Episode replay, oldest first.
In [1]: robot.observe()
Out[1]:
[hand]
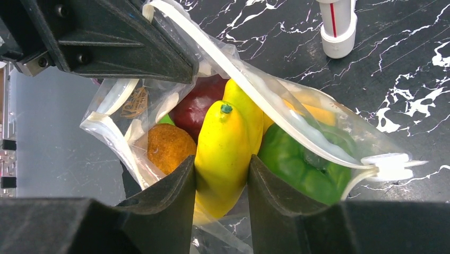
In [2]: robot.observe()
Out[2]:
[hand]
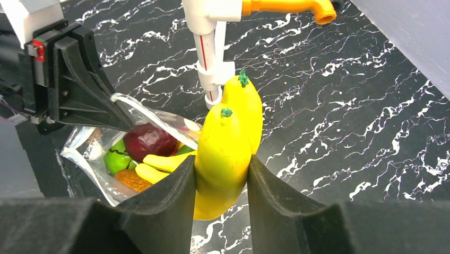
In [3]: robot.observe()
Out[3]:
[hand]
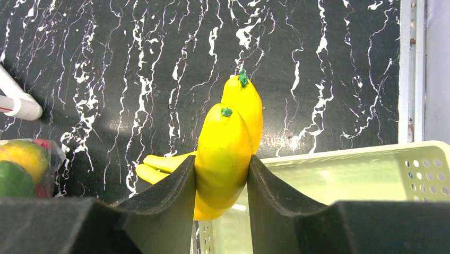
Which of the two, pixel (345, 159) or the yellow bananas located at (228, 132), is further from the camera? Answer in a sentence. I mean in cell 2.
Pixel (345, 159) is further away.
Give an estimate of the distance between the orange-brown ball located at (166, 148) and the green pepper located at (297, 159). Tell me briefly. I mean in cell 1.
Close to 4.1 in.
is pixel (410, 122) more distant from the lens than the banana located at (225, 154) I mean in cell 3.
yes
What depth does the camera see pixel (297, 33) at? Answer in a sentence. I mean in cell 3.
That's 14.6 in.
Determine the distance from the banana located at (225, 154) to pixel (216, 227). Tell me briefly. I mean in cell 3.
10.3 in
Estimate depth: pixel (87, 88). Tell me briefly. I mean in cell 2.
Maybe 9.3 in.
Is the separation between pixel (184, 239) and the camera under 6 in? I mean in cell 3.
yes
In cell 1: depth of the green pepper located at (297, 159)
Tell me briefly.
Roughly 6.8 in from the viewpoint.
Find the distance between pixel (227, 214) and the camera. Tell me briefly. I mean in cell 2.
Looks like 17.6 in.
